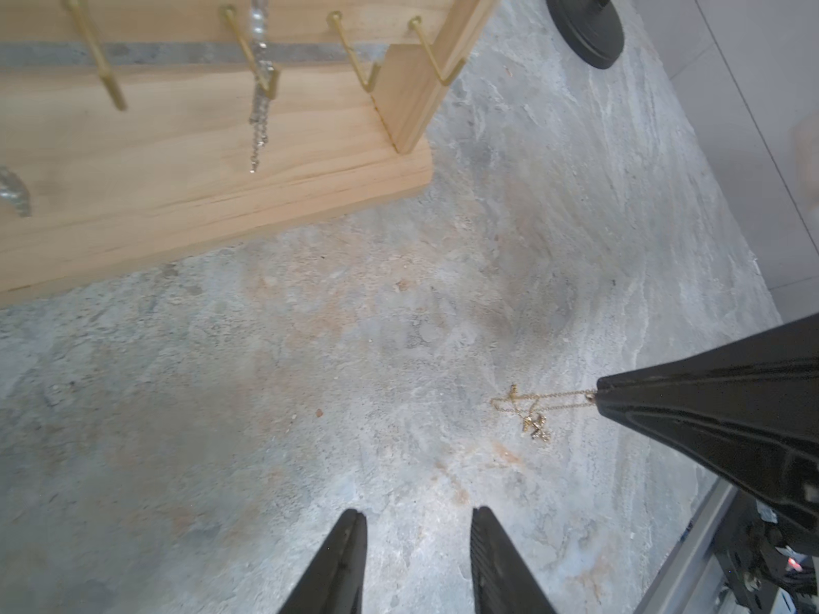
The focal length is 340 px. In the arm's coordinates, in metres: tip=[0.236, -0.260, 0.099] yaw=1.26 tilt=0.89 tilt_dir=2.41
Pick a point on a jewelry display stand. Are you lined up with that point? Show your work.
Jewelry display stand: at (141, 183)
Going straight down, the gripper lands at: (338, 485)
Offset right in the picture ≈ -0.101 m
Offset up in the picture ≈ 0.121 m
Picture right, in the arm's axes = (cos(yaw), sin(yaw)) = (cos(1.26), sin(1.26)) = (0.306, 0.952)
Picture up, in the arm's axes = (-sin(yaw), cos(yaw)) = (-0.952, 0.306)
Move = offset right × picture right + offset up × picture up = -0.101 × (0.306, 0.952) + 0.121 × (-0.952, 0.306) = (-0.146, -0.059) m
New position = tip + move = (0.236, -0.260) + (-0.146, -0.059) = (0.090, -0.319) m
Distance to move = √((-0.146)² + (-0.059)²) = 0.157 m
Lined up (within 0.02 m)? 0.157 ≥ 0.02, so no
